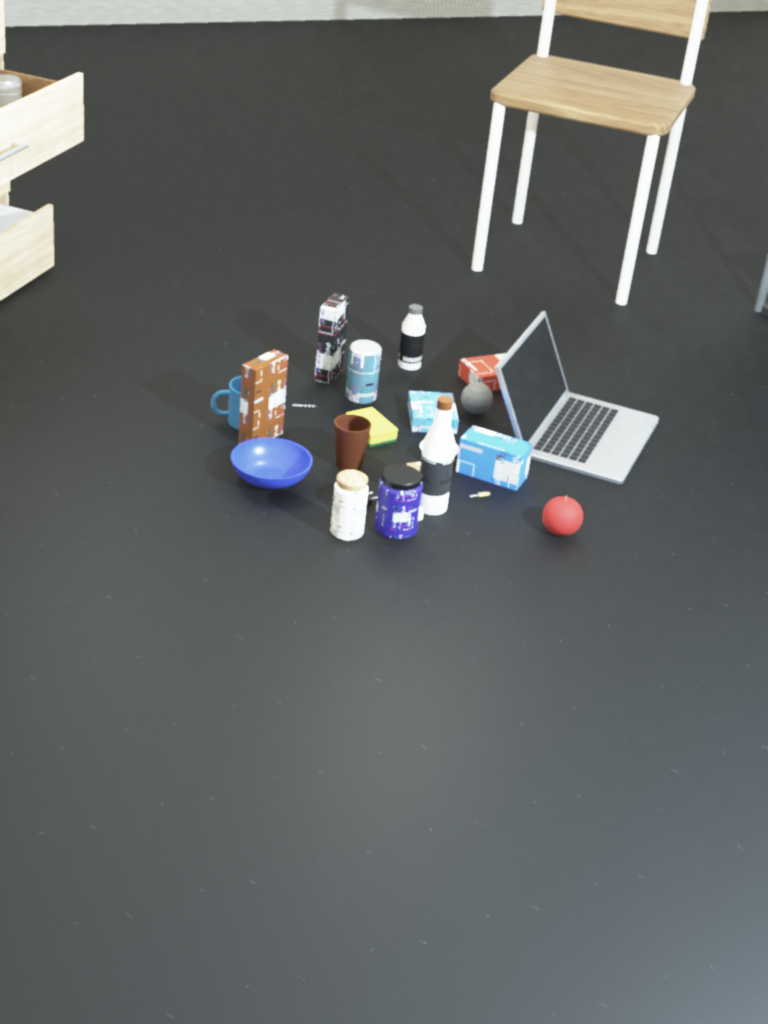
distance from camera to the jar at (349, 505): 2.70 m.
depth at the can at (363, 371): 3.15 m.
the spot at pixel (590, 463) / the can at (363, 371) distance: 0.51 m.
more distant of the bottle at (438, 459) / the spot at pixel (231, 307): The spot at pixel (231, 307).
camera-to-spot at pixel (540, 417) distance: 3.15 m.
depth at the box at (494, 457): 2.94 m.
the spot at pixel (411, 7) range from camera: 5.93 m.
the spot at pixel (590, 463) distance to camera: 3.05 m.
